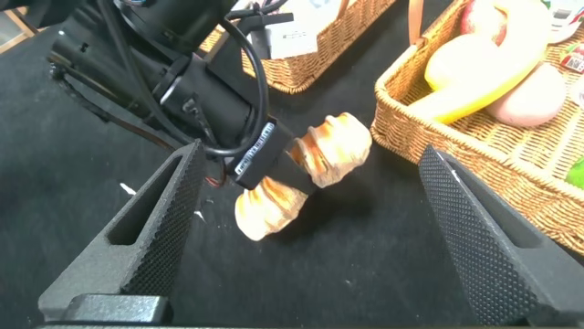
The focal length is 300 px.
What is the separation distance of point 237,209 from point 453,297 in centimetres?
19.9

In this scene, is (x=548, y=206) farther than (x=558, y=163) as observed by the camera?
No

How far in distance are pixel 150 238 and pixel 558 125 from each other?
39.8 centimetres

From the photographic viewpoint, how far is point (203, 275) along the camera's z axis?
0.944 ft

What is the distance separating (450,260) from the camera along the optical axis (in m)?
0.259

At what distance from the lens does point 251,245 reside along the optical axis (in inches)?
11.66

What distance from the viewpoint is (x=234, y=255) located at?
0.294m

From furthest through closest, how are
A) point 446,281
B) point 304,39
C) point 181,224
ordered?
point 446,281 → point 304,39 → point 181,224

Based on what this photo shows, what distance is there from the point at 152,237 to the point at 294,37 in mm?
181

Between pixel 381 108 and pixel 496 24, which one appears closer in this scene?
pixel 381 108

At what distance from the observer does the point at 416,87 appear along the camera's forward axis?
359 mm

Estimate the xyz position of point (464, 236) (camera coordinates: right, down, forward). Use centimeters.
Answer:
(5.2, 2.0, 8.7)

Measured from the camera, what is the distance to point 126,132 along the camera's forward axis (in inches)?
16.10

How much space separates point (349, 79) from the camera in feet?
1.295

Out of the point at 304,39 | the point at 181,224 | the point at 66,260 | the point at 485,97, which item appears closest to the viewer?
the point at 181,224

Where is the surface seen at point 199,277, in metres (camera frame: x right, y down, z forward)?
(-0.088, 0.107, 0.288)

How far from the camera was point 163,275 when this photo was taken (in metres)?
0.088

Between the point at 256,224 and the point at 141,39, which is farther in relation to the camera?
the point at 256,224

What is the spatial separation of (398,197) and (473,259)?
8.74 inches

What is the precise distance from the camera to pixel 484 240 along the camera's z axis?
0.078m

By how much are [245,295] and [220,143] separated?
149 mm

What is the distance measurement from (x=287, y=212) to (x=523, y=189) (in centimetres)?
19.7

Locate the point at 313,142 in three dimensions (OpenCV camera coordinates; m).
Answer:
(0.021, -0.022, 0.260)
